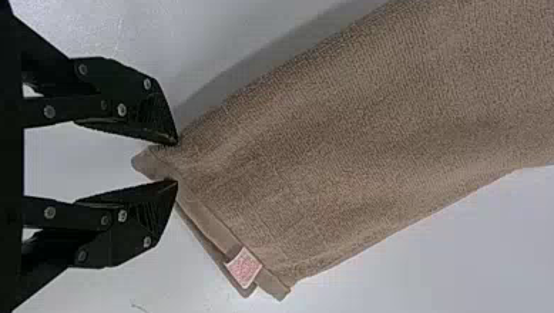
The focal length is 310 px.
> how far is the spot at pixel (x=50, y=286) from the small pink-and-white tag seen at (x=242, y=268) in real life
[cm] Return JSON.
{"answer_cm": 15.8}
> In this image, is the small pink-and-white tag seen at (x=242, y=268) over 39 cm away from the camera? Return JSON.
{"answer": false}
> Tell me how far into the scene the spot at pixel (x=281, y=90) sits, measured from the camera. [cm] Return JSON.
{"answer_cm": 19.9}
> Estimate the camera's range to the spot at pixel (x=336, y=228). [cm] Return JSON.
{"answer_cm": 24.1}
